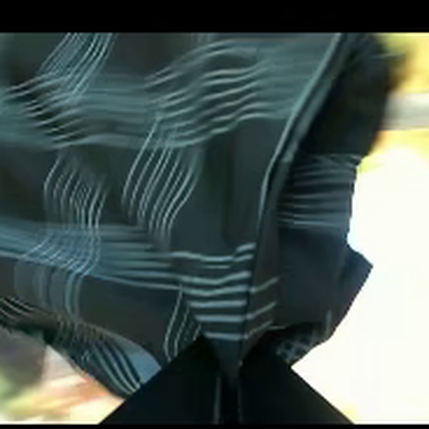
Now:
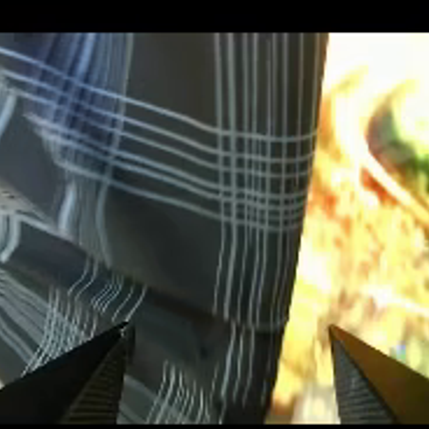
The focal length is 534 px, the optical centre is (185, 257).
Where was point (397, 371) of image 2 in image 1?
on the gripper
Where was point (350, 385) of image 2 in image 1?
on the gripper
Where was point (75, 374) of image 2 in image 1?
on the gripper
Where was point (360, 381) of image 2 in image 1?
on the gripper
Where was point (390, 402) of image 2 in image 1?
on the gripper
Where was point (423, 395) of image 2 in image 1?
on the gripper
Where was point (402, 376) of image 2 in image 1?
on the gripper
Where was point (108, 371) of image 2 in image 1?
on the gripper
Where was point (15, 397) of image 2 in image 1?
on the gripper
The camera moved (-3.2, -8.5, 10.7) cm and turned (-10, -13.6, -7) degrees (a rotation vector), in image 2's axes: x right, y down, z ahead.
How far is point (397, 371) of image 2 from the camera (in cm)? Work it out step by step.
In image 1: it moves with the camera, so can't triangulate
Depth ≈ 12.7 cm
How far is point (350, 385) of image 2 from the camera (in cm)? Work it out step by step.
In image 1: it moves with the camera, so can't triangulate
Depth ≈ 14.2 cm
